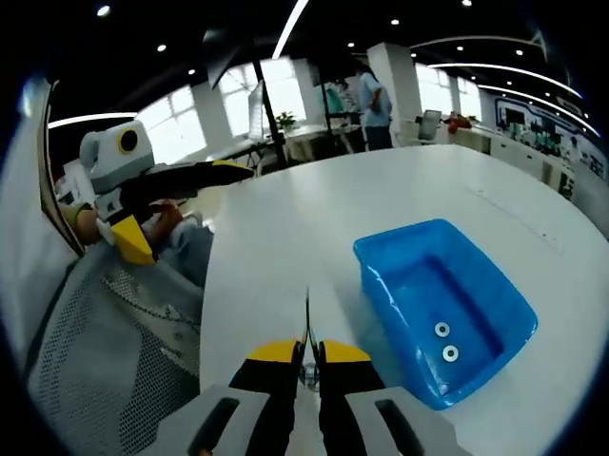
camera to the surface at 387,176 distance pls
46.6cm.

Tell me by how much the surface at 411,151 is farther from the camera than the surface at 245,258.
37.0cm.

For the surface at 249,343 and the surface at 310,205, whose distance to the camera is larger?
The surface at 310,205.

How far back from the lens is the container @ 476,286?
14.6cm.

What is the depth value of the surface at 461,159?
55.0cm.

The surface at 327,260 — depth?
25.7cm.

What distance is there between the surface at 387,176 and the container @ 476,286?
38.7cm.

